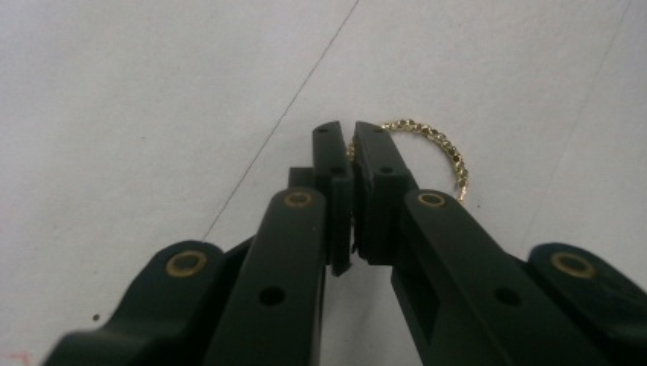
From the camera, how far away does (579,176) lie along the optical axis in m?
0.118

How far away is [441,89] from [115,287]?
123 mm

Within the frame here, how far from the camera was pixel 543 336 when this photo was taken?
0.148 ft

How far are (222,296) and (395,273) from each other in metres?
0.044

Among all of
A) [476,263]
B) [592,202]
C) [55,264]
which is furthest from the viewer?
[592,202]

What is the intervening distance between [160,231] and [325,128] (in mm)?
60

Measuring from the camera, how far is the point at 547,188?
115 mm

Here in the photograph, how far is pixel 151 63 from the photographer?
108mm

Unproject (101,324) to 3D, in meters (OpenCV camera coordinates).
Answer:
(-0.064, 0.040, 0.094)

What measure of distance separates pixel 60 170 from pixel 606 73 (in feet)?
0.638

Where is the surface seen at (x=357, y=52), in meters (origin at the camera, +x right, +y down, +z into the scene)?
(0.012, -0.046, 0.116)

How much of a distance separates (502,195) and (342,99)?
0.064 m

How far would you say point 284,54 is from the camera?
0.371 ft

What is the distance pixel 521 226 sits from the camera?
11.2 cm

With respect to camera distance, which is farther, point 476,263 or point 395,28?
point 395,28

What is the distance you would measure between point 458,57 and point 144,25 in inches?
4.33

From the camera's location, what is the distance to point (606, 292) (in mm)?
55

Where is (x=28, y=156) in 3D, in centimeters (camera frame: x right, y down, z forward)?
(-9.0, -0.8, 10.0)

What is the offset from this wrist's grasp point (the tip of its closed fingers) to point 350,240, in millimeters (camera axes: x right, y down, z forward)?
(2, 19, -22)

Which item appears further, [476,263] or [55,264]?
[55,264]

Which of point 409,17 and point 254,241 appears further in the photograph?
point 409,17

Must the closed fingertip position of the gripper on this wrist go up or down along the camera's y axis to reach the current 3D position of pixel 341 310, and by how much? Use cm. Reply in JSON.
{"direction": "down", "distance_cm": 4.3}

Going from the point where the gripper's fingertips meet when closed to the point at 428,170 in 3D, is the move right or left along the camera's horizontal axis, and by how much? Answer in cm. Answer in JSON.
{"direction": "right", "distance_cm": 3.0}

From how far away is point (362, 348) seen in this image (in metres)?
0.099

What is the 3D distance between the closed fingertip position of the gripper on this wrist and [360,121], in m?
0.018

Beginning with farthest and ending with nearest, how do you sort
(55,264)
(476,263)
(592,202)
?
(592,202) → (55,264) → (476,263)

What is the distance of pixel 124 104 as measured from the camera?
0.105 meters
